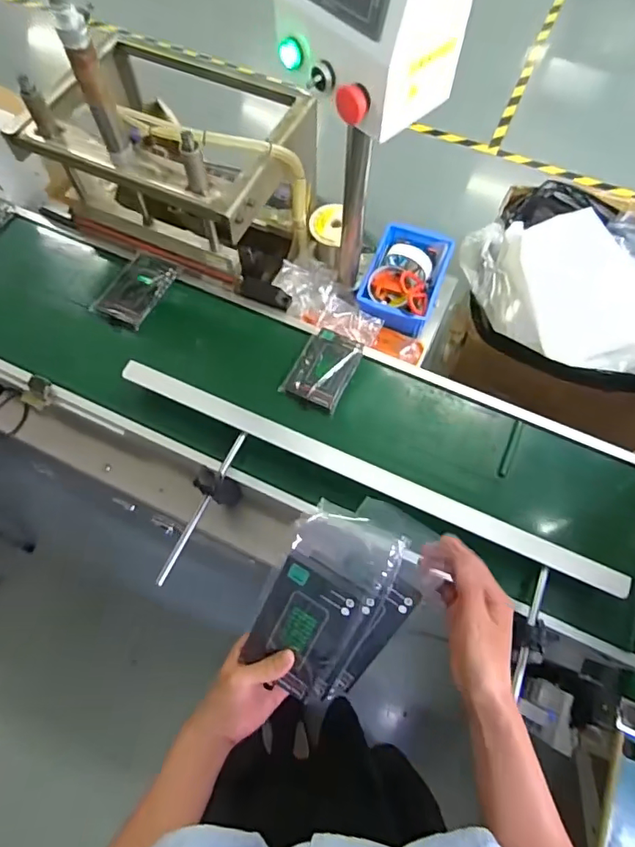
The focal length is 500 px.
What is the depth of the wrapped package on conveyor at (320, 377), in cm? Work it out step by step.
Opposite edges: (341, 336), (304, 402)
True size ≈ 12.4 cm
Apparent size = sqrt((341 - 304)^2 + (402 - 336)^2) = 76 px
Depth = focal length * true size / apparent size = 500 * 12.4 / 76 = 81.6 cm
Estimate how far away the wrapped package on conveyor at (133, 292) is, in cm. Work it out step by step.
Opposite edges: (158, 258), (111, 321)
True size ≈ 14.0 cm
Apparent size = sqrt((158 - 111)^2 + (321 - 258)^2) = 79 px
Depth = focal length * true size / apparent size = 500 * 14.0 / 79 = 88.6 cm
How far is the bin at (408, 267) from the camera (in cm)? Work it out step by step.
Opposite edges: (427, 230), (383, 326)
True size ≈ 20.1 cm
Apparent size = sqrt((427 - 383)^2 + (326 - 230)^2) = 106 px
Depth = focal length * true size / apparent size = 500 * 20.1 / 106 = 94.8 cm
